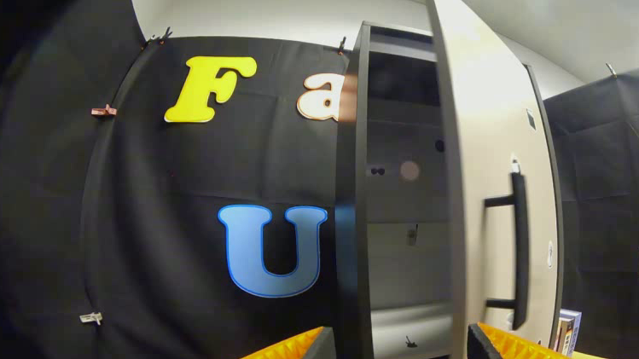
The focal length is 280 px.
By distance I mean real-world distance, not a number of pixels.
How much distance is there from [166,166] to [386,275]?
71.8 cm

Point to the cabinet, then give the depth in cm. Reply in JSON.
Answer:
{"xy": [398, 146], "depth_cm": 65.7}

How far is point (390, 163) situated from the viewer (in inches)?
25.41

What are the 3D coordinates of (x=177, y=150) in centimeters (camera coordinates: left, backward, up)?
(44.8, -77.0, 10.7)

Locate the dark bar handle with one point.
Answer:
(519, 248)

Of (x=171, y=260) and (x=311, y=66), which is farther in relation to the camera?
(x=311, y=66)

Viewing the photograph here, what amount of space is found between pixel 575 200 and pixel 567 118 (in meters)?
0.530

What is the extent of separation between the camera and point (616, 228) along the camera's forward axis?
0.654 metres

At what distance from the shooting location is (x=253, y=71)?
35.06 inches

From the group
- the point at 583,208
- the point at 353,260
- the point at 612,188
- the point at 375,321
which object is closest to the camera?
the point at 353,260

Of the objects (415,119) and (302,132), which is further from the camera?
(302,132)

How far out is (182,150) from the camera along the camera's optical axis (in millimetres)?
772

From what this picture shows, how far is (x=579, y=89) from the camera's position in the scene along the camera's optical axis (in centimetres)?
89.5

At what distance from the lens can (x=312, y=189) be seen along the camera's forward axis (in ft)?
2.660

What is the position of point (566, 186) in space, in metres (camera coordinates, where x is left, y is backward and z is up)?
(-1.236, -0.966, -0.012)

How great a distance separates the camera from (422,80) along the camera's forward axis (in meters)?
0.532

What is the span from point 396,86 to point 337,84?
403mm

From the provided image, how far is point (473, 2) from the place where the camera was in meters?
1.517

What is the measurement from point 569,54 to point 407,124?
2.713 m
